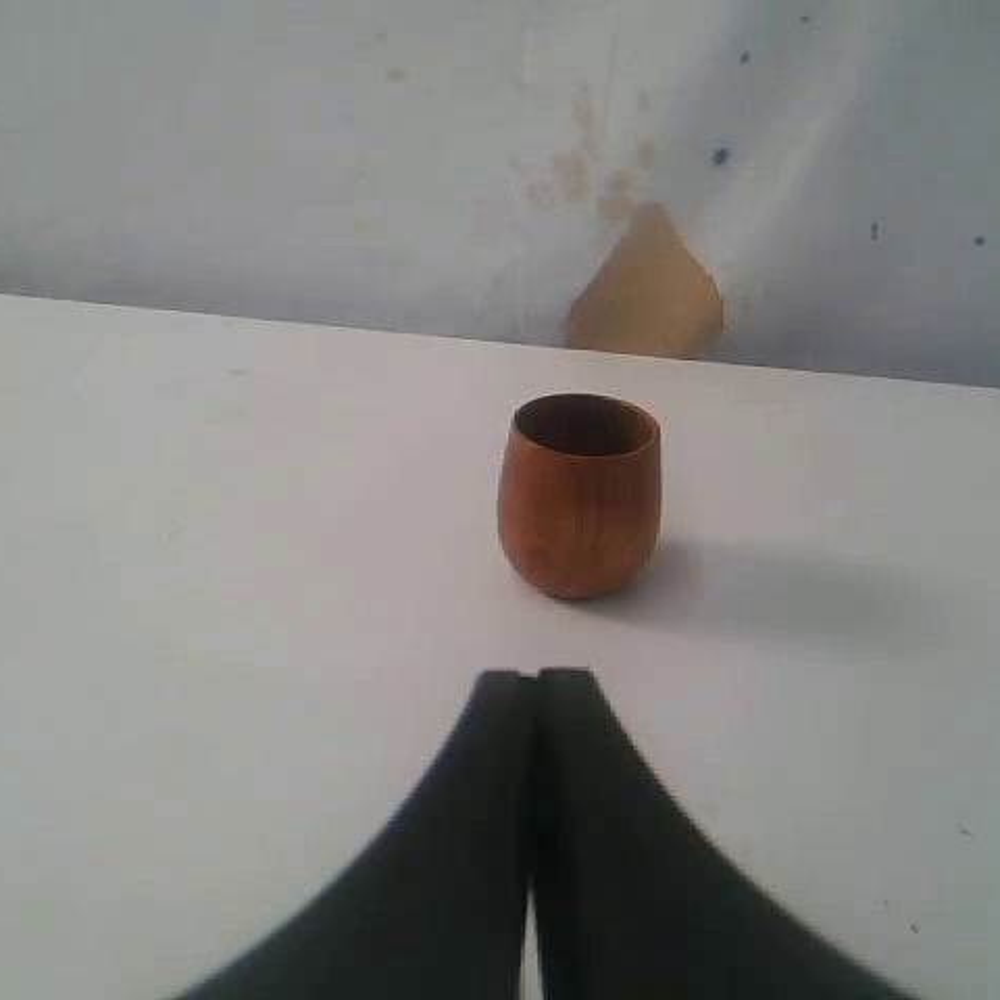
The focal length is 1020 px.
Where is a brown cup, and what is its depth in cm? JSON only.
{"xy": [578, 490], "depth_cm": 42.2}
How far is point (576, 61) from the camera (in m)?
0.669
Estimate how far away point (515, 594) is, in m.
0.462
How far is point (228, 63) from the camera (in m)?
0.694
